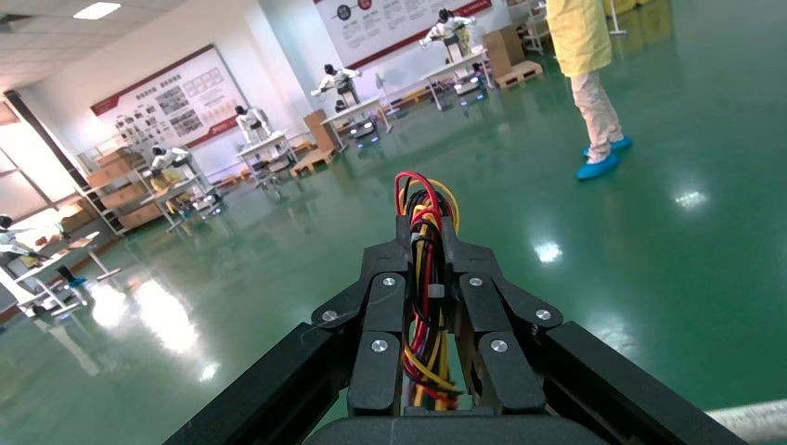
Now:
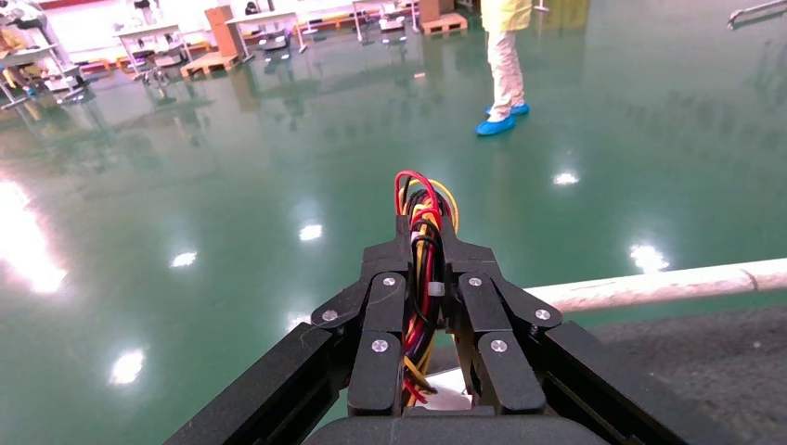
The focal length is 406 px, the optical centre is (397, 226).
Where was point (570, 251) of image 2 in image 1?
[719, 291]
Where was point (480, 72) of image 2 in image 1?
[564, 109]
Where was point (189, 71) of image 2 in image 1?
[297, 171]
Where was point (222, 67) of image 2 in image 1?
[323, 161]
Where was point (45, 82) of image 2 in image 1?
[193, 204]
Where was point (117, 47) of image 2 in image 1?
[240, 164]
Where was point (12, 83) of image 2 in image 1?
[172, 210]
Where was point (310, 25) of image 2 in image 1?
[392, 106]
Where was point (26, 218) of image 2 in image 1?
[191, 323]
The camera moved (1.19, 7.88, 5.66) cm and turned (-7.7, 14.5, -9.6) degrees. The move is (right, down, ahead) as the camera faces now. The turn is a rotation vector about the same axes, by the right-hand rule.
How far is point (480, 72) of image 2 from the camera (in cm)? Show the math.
Same point in image 1: (564, 109)
Lens distortion: small
Corrected for the turn = (564, 109) rotated by (7.7, -14.5, 9.6) degrees = (478, 79)
Shift in y = 79 - 72 = 7 px, too small to triangulate
Depth ~ 425.5 cm
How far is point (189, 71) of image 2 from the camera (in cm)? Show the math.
Same point in image 1: (297, 171)
Lens distortion: small
Corrected for the turn = (297, 171) rotated by (7.7, -14.5, 9.6) degrees = (190, 78)
Shift in y = 78 - 71 = 7 px, too small to triangulate
Depth ~ 633.6 cm
